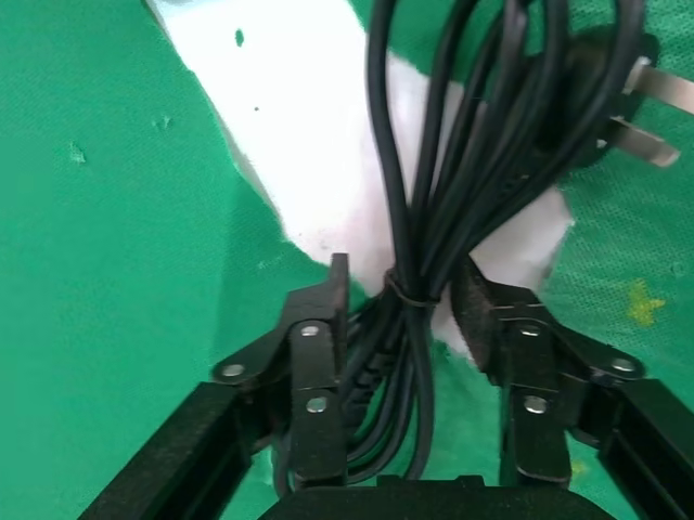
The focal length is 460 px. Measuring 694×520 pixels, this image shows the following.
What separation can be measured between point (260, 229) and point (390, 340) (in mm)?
67

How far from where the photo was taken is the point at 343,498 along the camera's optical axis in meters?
0.071

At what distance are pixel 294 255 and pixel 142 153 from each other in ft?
0.222

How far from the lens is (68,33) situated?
16.5 centimetres

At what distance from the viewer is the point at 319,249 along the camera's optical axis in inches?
7.19

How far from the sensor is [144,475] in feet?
0.265

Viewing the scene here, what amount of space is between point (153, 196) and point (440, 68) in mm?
117

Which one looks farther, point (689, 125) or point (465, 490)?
point (689, 125)

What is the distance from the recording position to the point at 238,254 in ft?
0.621

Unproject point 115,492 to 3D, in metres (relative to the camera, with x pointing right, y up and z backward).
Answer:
(-0.037, -0.038, -0.078)

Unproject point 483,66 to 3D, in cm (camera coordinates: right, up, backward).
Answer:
(4.0, 5.6, -13.4)

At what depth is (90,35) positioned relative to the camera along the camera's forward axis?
0.164 meters

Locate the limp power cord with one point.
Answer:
[478,142]

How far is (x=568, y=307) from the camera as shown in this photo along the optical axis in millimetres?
175

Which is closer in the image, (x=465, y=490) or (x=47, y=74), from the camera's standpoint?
(x=465, y=490)

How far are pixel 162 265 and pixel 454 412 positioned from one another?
14.0 cm

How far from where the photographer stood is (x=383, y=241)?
0.174 metres
